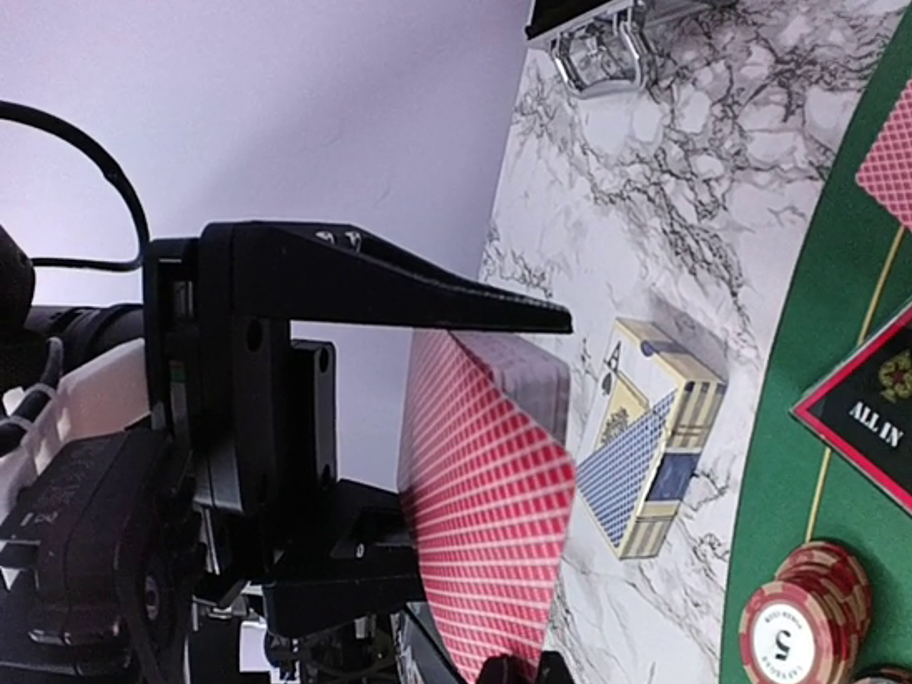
Q1. Does the red-edged black triangular marker at pixel (886, 408) fall inside the right half of the frame?
A1. yes

Q2. To set a sponge in the same half of the image as the red-edged black triangular marker at pixel (886, 408), should the robot put it in the right or left half?
A2. right

